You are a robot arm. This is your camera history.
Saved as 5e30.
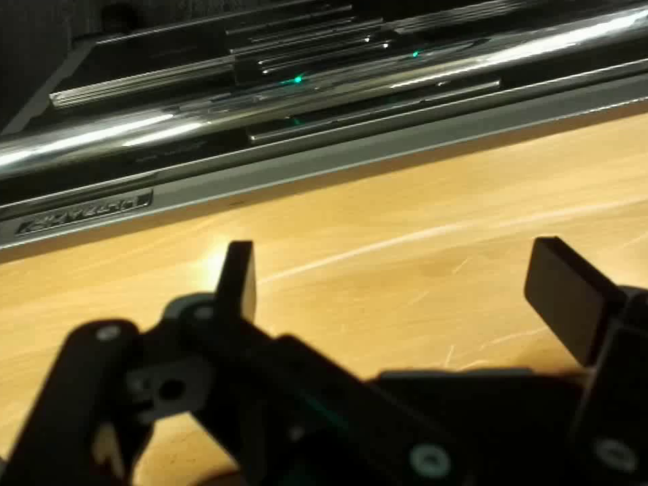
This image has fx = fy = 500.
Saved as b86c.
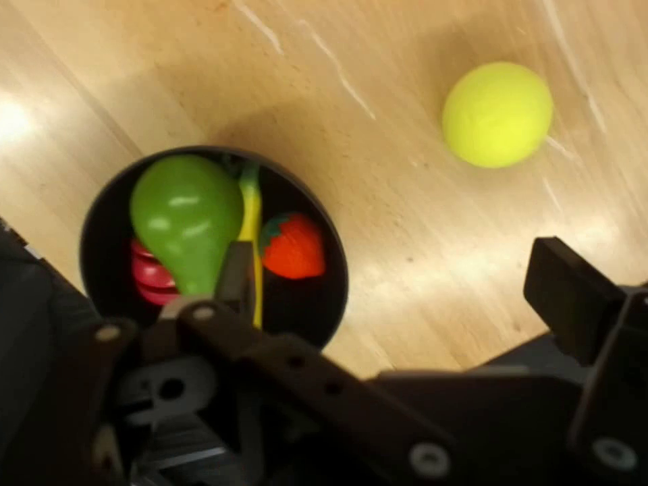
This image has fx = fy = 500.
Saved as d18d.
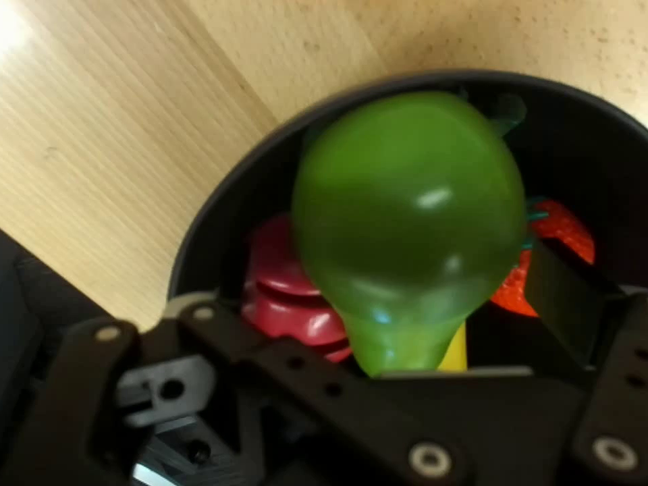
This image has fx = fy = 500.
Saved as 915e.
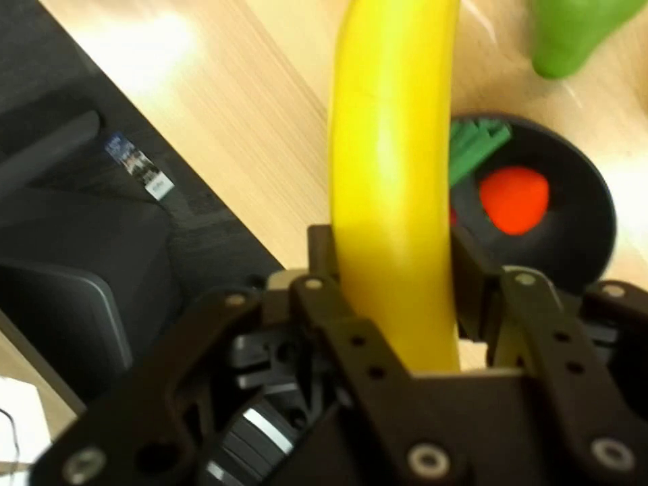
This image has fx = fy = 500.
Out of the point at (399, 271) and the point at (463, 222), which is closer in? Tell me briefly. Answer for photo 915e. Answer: The point at (399, 271).
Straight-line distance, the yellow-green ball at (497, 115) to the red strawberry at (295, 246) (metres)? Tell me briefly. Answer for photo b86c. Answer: Looks like 0.143m.
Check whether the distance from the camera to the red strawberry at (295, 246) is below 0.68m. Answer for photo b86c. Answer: Yes
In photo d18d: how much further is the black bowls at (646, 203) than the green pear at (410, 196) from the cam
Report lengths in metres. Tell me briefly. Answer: Depth difference is 0.033m.
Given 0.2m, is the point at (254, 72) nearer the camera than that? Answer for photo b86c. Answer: No
